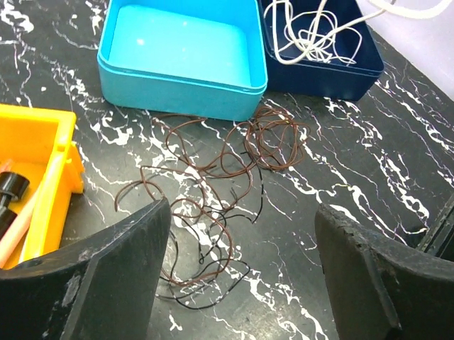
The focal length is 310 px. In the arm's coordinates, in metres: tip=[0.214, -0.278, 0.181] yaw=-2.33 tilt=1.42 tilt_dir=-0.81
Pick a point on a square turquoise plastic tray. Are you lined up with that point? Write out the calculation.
Square turquoise plastic tray: pixel (182, 54)
Spot straight below the gripper: (188, 278)
Gap right in the picture ~ -0.036 m
Gap up in the picture ~ 0.287 m
Picture right, in the arm's axes = (cos(yaw), sin(yaw)) = (cos(-2.33), sin(-2.33)) = (-0.688, -0.725)
Picture up, in the arm's axes = (-sin(yaw), cos(yaw)) = (0.725, -0.688)
Move = gap right * picture right + gap up * picture up = -0.036 * (-0.688, -0.725) + 0.287 * (0.725, -0.688) = (0.233, -0.171) m
Target = tip + move = (0.214, -0.278) + (0.233, -0.171) = (0.447, -0.449) m
Length of the move = sqrt(0.233**2 + (-0.171)**2) = 0.289 m
Lined up (within 0.02 m)? 0.289 >= 0.02, so no
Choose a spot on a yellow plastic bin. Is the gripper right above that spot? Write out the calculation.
Yellow plastic bin: pixel (1, 132)
Spot straight below the gripper: (188, 278)
Gap right in the picture ~ -0.169 m
Gap up in the picture ~ 0.093 m
Picture right, in the arm's axes = (cos(yaw), sin(yaw)) = (cos(-2.33), sin(-2.33)) = (-0.688, -0.725)
Picture up, in the arm's axes = (-sin(yaw), cos(yaw)) = (0.725, -0.688)
Move = gap right * picture right + gap up * picture up = -0.169 * (-0.688, -0.725) + 0.093 * (0.725, -0.688) = (0.184, 0.059) m
Target = tip + move = (0.214, -0.278) + (0.184, 0.059) = (0.398, -0.219) m
Length of the move = sqrt(0.184**2 + 0.059**2) = 0.193 m
Lined up (within 0.02 m)? 0.193 >= 0.02, so no
